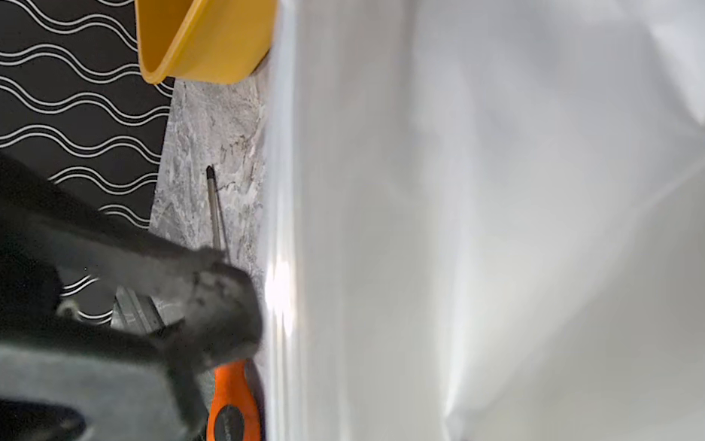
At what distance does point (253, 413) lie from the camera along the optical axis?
37.8 centimetres

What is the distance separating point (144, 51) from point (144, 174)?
0.279 m

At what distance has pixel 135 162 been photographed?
2.217ft

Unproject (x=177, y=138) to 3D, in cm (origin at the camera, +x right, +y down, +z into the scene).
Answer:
(-17.3, -8.3, 58.0)

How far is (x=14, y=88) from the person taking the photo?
59.8 centimetres

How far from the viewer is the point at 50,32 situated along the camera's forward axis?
0.597 meters

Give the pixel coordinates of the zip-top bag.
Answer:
(546, 140)

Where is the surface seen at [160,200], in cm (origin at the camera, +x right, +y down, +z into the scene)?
(-19.9, -2.3, 61.4)

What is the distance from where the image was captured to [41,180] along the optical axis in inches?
5.72

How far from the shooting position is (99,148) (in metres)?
0.652

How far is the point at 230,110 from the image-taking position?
0.472 metres

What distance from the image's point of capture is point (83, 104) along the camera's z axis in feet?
2.069
